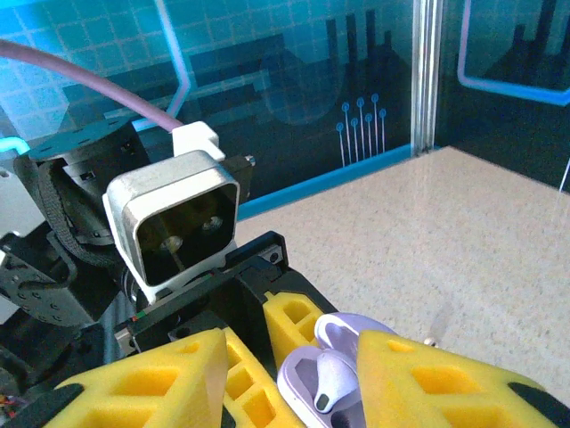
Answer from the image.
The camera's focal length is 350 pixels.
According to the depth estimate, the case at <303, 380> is 121 millimetres from the camera.
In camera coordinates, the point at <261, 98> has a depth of 671 millimetres.
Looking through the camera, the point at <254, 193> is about 759 millimetres away.
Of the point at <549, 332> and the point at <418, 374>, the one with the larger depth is the point at <549, 332>.
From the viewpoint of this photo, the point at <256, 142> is 708 millimetres away.
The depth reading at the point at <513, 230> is 528 millimetres.
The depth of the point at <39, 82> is 528 millimetres.
